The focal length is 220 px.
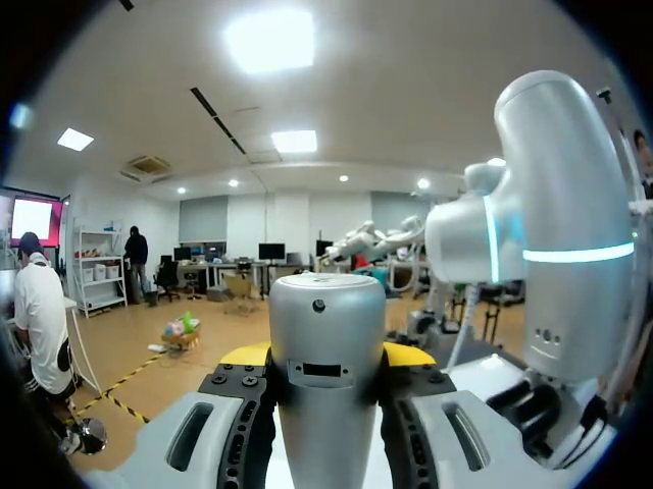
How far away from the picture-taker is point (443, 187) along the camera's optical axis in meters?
4.473

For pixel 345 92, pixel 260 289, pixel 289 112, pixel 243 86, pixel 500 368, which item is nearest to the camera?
pixel 500 368

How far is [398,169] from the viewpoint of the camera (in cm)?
372.5

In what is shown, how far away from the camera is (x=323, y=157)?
3458 mm

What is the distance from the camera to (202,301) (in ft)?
12.778

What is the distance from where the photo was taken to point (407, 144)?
2.846m

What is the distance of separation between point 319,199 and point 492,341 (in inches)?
165.59

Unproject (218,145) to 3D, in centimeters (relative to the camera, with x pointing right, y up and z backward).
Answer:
(-167.5, 159.6, -260.8)

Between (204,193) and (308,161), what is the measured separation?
2772mm

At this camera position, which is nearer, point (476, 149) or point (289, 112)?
point (289, 112)

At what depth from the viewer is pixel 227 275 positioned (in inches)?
125.93

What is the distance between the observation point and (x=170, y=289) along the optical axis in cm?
410.9

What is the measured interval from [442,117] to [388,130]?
0.778 metres

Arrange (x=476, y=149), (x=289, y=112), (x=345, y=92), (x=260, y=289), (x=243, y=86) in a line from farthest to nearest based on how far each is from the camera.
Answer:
1. (x=260, y=289)
2. (x=476, y=149)
3. (x=289, y=112)
4. (x=345, y=92)
5. (x=243, y=86)

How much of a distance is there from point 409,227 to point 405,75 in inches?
58.29

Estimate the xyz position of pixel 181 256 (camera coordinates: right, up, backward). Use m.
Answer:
(-3.755, -0.094, -4.453)

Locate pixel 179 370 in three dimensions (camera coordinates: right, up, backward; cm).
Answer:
(-137.8, -106.6, -137.0)

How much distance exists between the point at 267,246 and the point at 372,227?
9.137ft

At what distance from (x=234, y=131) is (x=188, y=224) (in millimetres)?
3305

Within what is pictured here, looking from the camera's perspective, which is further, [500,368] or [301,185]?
[301,185]

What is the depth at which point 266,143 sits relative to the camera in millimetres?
2805

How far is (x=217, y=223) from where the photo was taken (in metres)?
4.610

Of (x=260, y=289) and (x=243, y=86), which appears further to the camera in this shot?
(x=260, y=289)
